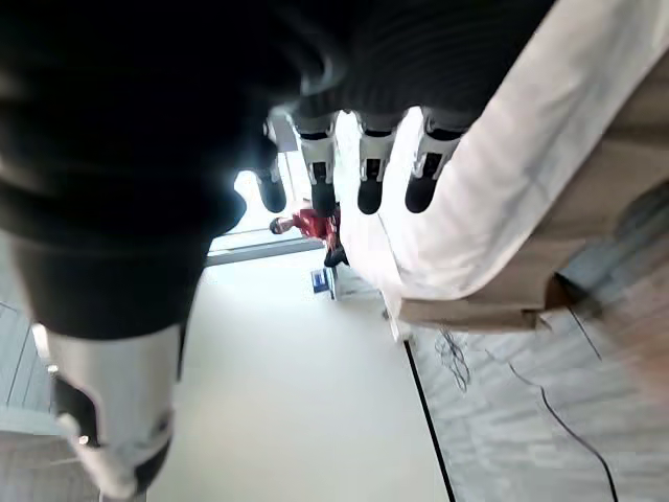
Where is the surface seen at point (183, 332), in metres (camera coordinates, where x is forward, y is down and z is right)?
(0.083, 0.016, -0.034)

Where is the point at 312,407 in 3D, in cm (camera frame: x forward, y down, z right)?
(234.2, 99.1, -4.7)

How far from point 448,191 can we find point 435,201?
3.0 centimetres

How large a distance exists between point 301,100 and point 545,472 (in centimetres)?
162.8

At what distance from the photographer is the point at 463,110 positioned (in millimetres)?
89

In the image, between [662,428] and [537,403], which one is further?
[537,403]

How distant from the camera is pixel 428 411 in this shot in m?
2.314

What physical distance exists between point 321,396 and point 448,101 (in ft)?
8.135

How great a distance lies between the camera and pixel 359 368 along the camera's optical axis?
8.006 feet

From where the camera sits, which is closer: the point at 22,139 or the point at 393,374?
the point at 22,139

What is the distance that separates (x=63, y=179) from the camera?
0.053 metres

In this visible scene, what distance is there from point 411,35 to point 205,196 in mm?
55

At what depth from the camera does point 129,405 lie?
3.02 inches

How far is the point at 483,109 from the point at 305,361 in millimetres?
2503

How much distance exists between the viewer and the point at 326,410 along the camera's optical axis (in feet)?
7.653

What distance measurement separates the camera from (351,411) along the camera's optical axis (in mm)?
2325

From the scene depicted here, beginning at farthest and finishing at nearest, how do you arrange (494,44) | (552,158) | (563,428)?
1. (563,428)
2. (552,158)
3. (494,44)

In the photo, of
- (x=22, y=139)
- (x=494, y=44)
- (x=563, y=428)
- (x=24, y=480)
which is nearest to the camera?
(x=22, y=139)

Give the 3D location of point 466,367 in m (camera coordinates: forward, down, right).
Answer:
(1.656, 0.501, 0.740)

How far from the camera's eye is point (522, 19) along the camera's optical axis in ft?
0.222

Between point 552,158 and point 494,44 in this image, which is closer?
point 494,44

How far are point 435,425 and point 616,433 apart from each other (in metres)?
1.506

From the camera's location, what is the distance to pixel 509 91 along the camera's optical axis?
1.090 ft
